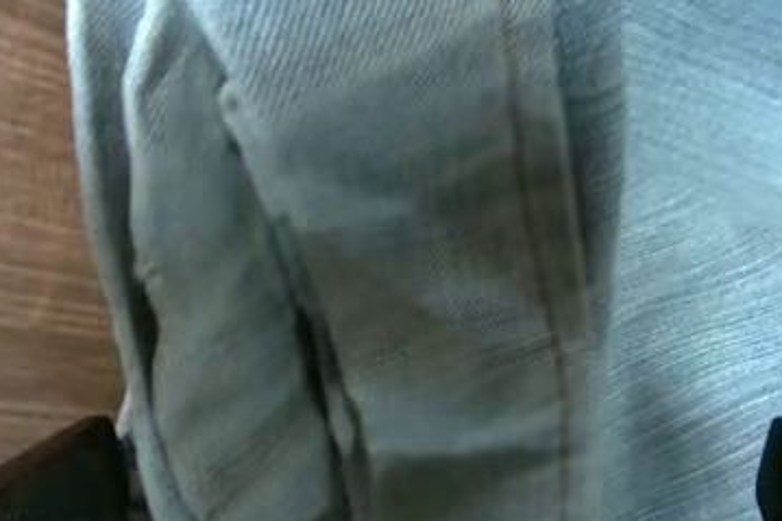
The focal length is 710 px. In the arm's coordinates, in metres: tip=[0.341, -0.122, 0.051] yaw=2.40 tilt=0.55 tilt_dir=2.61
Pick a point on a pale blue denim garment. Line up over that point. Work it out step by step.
Pale blue denim garment: pixel (308, 301)
Spot straight below the gripper: (329, 324)
Offset right in the image ≈ -0.003 m
Offset up in the image ≈ 0.004 m
Image right, in the arm's axes = (cos(yaw), sin(yaw)) = (cos(2.40), sin(2.40)) = (-0.737, 0.675)
Image up, in the arm's axes = (-sin(yaw), cos(yaw)) = (-0.675, -0.737)
Move = offset right · image right + offset up · image up = -0.003 · (-0.737, 0.675) + 0.004 · (-0.675, -0.737) = (0.000, -0.005) m
Target = tip + move = (0.341, -0.122) + (0.000, -0.005) = (0.341, -0.127) m
Length of the move = √(0.000² + (-0.005)²) = 0.005 m
Lined up before moving (within 0.02 m)? 0.005 < 0.02, so yes
